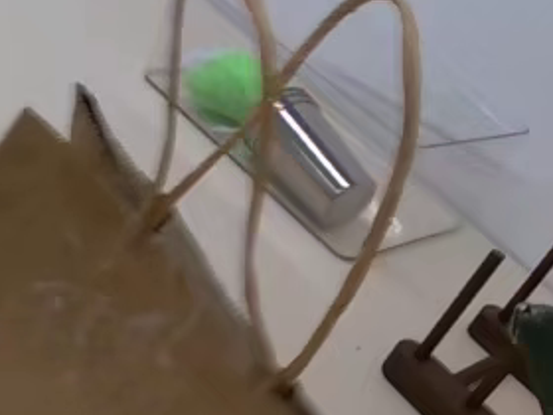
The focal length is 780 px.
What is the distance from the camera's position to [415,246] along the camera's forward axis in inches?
23.19

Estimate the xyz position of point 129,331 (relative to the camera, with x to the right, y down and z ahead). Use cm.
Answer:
(-4.4, 3.7, 22.9)

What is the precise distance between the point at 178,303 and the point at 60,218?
51 mm

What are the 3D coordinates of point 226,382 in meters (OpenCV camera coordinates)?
(-0.014, 0.048, 0.212)

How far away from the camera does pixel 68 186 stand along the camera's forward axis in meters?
0.243

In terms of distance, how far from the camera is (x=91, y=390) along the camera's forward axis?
23.2cm

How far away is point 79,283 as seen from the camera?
0.777ft

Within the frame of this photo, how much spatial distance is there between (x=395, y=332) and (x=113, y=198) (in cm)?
28.6

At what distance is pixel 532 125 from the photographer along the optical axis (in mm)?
688

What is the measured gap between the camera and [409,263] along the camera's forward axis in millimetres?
561

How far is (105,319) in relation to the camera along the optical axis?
0.763ft

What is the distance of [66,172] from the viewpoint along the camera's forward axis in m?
0.243

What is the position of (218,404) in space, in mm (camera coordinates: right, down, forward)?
(-16, 54, 212)

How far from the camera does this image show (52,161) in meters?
0.246
